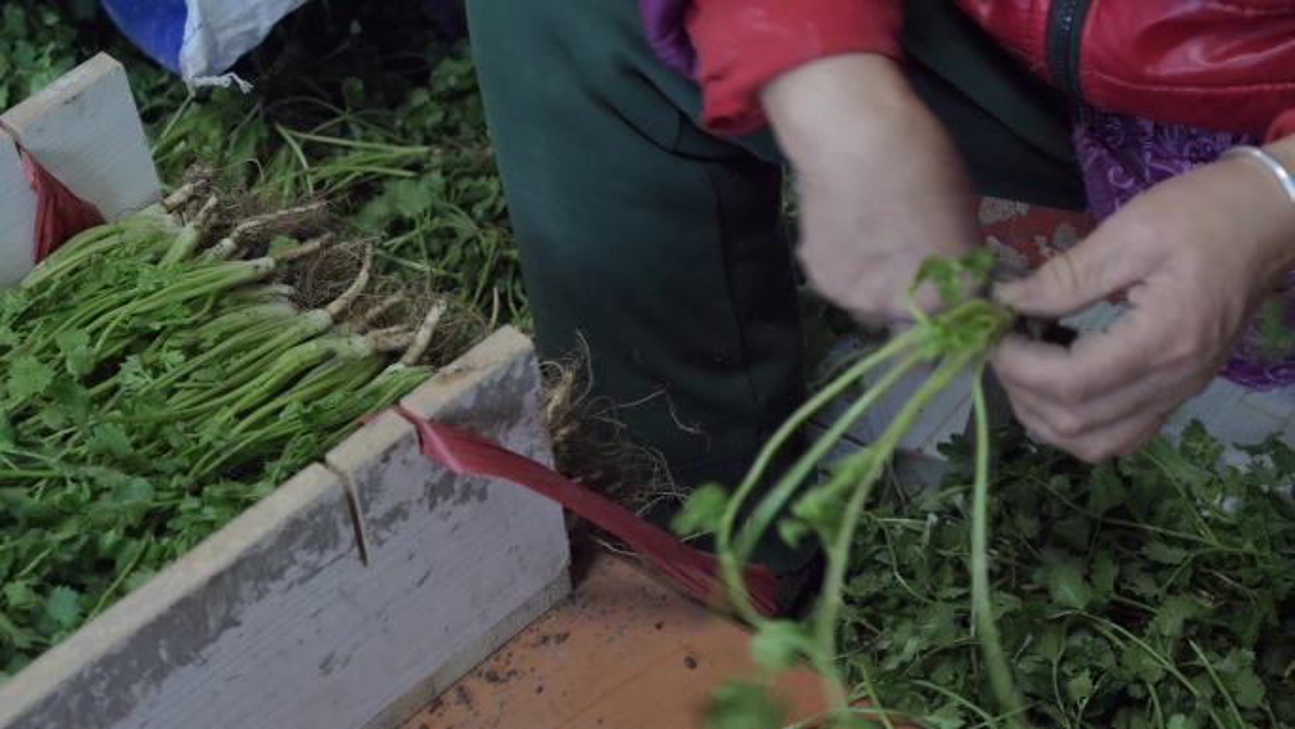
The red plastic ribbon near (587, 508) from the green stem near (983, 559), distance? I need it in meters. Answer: Around 0.35 meters.
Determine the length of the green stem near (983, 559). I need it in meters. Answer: Probably 0.16 meters.
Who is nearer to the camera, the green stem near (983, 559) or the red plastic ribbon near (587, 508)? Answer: The green stem, by the look of it.
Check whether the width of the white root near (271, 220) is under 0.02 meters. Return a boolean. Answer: True
